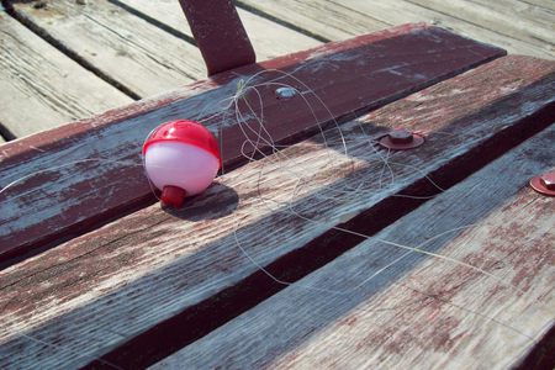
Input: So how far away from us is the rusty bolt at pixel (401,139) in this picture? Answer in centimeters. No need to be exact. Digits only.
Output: 59
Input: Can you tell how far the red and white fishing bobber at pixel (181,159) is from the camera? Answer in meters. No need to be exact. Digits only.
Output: 0.53
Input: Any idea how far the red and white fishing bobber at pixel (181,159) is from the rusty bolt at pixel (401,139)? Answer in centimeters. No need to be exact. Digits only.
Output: 13
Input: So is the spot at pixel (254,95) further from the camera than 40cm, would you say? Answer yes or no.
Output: Yes
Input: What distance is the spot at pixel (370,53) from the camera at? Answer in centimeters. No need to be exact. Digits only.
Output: 73
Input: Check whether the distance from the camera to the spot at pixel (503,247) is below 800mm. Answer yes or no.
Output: Yes
